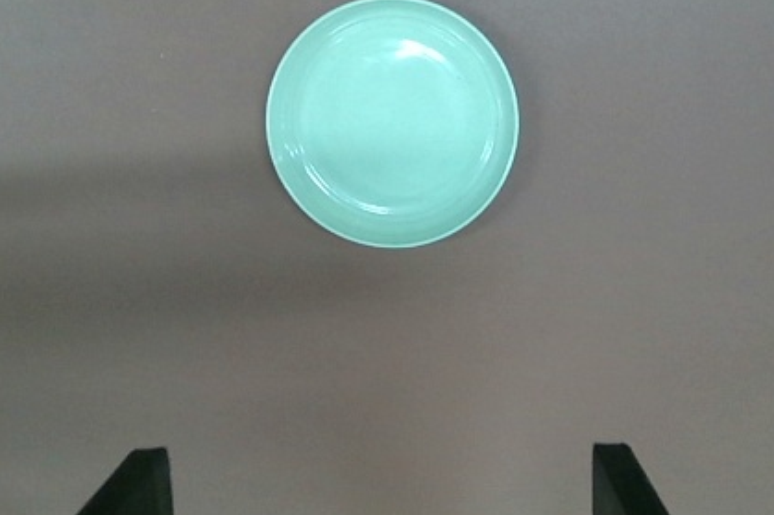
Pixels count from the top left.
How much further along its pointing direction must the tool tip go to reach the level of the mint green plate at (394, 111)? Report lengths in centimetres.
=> 42.9cm
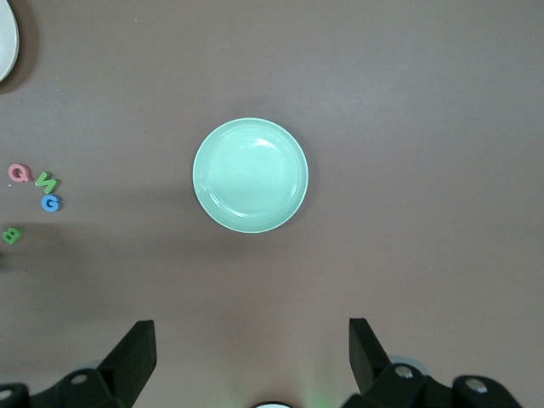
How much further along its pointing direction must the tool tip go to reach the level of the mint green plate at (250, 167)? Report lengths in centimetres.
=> 43.1cm
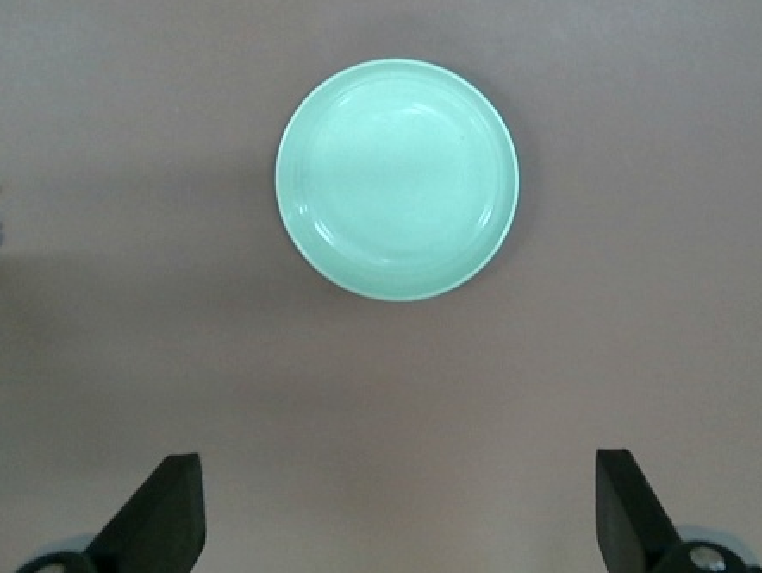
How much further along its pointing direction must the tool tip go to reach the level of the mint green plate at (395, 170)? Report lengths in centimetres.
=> 40.8cm
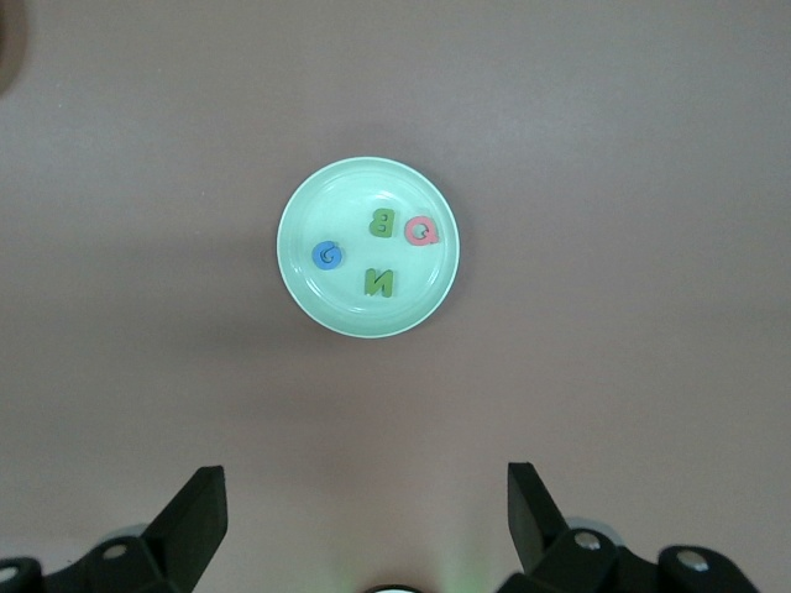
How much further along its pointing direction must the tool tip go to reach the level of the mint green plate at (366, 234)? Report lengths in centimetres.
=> 38.7cm
